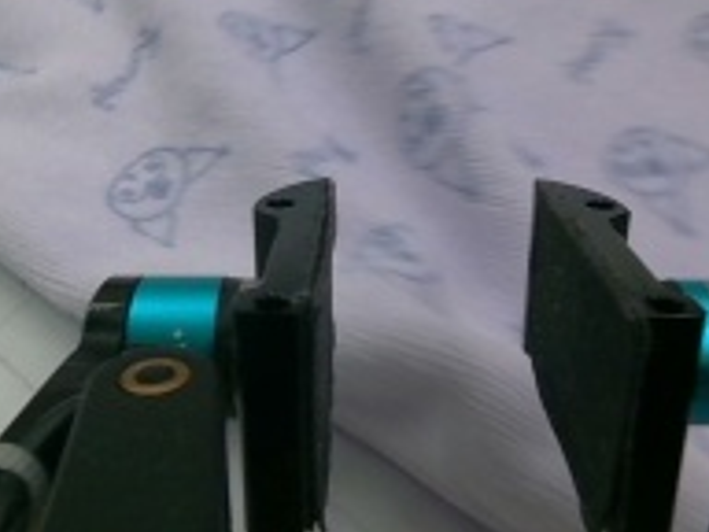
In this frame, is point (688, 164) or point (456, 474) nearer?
point (456, 474)

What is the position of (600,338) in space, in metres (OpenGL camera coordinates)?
(0.025, -0.007, -0.082)

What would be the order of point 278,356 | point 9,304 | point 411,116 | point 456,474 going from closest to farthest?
point 278,356 < point 456,474 < point 9,304 < point 411,116

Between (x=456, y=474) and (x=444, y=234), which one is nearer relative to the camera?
(x=456, y=474)

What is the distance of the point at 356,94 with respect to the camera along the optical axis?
0.188 m

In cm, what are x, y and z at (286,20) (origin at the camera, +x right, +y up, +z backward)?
(-1.7, 6.2, -19.8)

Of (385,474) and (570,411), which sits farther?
(385,474)

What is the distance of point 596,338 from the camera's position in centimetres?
8.3

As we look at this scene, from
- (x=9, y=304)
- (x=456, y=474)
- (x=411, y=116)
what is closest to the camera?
(x=456, y=474)

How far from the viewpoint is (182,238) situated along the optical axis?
0.167 m

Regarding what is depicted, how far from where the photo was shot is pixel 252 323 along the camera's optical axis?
0.246 ft

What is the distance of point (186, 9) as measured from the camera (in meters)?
0.197

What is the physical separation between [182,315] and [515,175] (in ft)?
0.366

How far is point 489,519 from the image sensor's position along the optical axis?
0.135 meters

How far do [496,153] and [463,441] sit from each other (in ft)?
0.241

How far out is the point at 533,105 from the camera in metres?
0.190

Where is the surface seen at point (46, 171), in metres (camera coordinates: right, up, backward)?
(-0.067, 0.021, -0.173)

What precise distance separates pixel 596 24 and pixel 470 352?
0.115 meters

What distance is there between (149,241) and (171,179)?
17 millimetres

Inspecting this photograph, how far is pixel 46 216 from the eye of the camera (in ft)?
0.544

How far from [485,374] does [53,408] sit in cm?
7.7

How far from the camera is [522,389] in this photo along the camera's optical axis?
12.9 centimetres

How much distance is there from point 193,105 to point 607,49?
107mm
